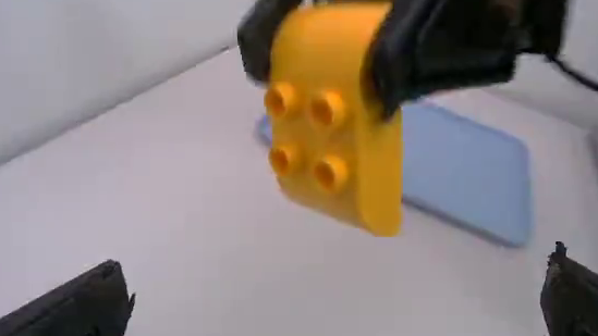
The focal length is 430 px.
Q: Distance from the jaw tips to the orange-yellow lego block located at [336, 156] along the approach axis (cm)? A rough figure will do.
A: 2 cm
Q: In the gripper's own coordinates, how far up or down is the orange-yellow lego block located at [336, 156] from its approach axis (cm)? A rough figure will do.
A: 2 cm up
